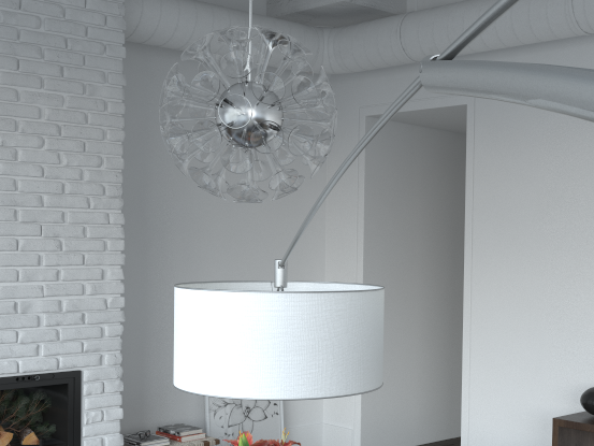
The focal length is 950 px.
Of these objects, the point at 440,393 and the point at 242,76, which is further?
the point at 440,393

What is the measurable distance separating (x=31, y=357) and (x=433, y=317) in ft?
10.7

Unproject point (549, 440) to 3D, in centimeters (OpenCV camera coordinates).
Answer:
(150, 129, 550)

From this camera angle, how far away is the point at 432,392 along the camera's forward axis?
7.25 m

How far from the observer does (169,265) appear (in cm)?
624

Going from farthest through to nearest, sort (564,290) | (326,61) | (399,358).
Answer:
(399,358)
(326,61)
(564,290)

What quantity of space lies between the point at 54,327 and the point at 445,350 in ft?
10.9

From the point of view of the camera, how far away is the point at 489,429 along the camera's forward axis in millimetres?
5851

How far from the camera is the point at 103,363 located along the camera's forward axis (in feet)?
17.4

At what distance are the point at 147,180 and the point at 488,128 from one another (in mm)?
2167

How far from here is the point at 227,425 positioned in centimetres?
643

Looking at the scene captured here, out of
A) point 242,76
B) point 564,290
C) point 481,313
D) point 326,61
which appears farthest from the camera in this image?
point 326,61

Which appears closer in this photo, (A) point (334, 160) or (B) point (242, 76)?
(B) point (242, 76)

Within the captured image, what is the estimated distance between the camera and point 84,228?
522 cm

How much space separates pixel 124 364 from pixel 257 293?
14.6 feet

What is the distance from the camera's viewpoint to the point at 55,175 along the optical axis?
512 centimetres

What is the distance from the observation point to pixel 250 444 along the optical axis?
303 cm

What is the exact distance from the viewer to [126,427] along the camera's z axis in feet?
19.8

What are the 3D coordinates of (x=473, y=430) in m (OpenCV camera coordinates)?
(1.12, 1.32, 5.95)

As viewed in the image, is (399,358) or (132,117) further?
(399,358)

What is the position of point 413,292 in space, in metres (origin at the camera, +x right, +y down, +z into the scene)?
(0.87, 0.53, 7.12)

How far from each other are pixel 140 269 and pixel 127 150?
738 mm

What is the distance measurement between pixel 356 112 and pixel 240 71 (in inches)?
160
